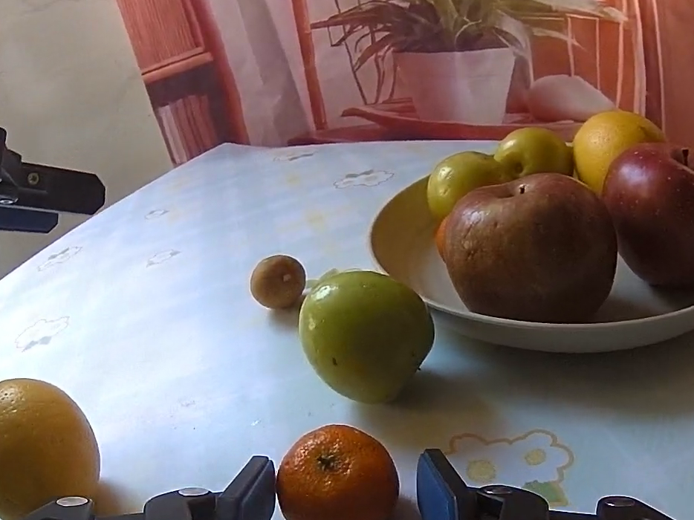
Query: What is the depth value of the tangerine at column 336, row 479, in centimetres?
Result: 12.6 cm.
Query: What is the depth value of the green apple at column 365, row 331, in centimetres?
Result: 18.2 cm.
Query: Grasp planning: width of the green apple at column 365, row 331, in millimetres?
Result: 46 mm.
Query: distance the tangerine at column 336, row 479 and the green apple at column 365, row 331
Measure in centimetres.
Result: 6.6 cm.
